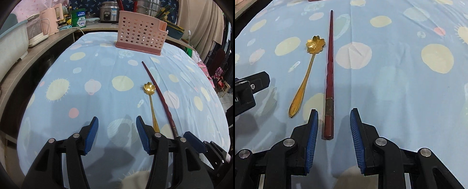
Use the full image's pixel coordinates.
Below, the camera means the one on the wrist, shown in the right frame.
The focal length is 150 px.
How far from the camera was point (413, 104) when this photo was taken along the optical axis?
0.434 feet

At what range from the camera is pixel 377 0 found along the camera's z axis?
0.255 meters

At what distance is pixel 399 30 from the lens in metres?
0.192

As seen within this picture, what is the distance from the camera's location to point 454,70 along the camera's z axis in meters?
0.142

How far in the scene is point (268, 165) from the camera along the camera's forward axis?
0.058 meters

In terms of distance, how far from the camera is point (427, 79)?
14.4 cm

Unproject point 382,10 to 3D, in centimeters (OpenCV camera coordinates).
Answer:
(5.8, -14.4, 22.9)

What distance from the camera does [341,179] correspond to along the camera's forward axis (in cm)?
10.5

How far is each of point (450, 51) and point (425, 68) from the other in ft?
0.180

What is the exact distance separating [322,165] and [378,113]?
6.6 cm

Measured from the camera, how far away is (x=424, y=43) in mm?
172

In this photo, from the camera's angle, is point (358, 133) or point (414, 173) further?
point (358, 133)

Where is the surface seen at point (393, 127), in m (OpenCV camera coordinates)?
(0.036, 0.029, 0.124)

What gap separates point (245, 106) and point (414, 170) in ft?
0.368

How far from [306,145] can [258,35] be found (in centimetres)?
30.0

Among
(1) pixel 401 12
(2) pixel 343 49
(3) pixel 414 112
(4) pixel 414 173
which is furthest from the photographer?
(1) pixel 401 12

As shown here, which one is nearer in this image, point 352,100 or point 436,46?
point 352,100

